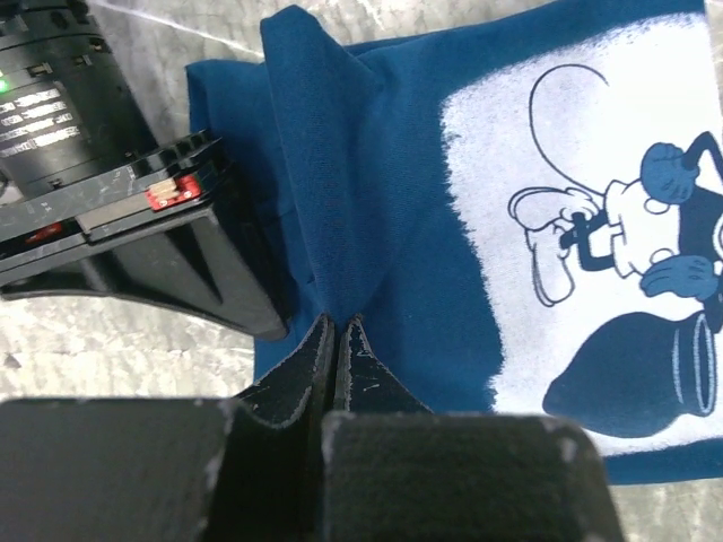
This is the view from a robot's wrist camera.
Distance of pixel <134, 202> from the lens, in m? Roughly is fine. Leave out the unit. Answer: 0.16
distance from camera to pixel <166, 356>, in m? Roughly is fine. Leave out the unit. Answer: 0.25
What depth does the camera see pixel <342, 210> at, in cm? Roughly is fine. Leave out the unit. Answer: 16
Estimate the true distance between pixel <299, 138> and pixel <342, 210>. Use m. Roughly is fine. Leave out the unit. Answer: 0.03
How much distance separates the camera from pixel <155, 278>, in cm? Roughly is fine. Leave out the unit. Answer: 19
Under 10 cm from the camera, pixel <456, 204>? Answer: No.
